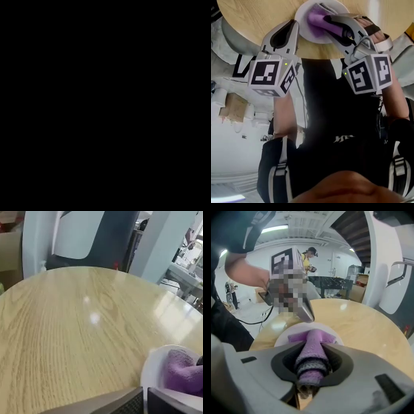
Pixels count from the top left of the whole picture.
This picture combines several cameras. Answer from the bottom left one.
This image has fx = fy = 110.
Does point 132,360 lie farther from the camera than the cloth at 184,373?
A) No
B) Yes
B
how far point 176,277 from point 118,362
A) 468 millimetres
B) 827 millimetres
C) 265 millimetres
B
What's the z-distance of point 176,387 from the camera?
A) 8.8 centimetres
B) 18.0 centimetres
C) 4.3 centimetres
A
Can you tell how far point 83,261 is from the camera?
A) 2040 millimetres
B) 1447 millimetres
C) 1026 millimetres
C
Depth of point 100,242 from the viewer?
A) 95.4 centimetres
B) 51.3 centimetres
A
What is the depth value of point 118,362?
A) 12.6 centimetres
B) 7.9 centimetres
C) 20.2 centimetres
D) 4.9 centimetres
A
